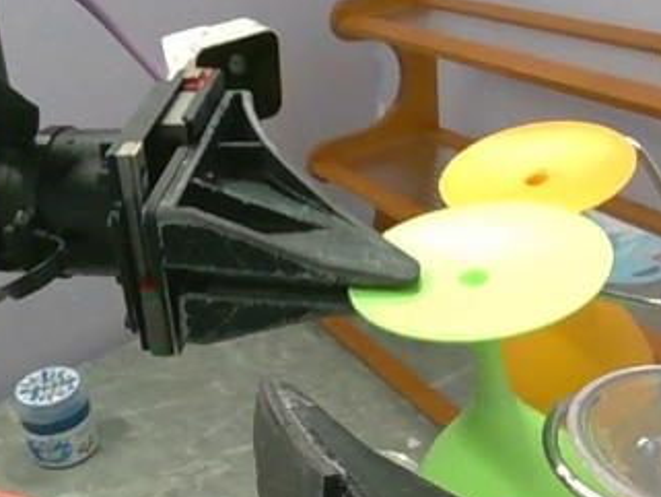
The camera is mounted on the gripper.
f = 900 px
**Question:** What's the distance from my viewpoint to the point at (11, 106)? Reply in plain English.
**Answer:** From the viewpoint of this photo, the point at (11, 106) is 31.8 cm away.

**Question:** What's the distance from my viewpoint to the point at (132, 170)? Reply in plain English.
**Answer:** From the viewpoint of this photo, the point at (132, 170) is 27.7 cm away.

**Question:** What's the distance from my viewpoint to the point at (276, 163)? Reply in plain English.
**Answer:** From the viewpoint of this photo, the point at (276, 163) is 32.3 cm away.

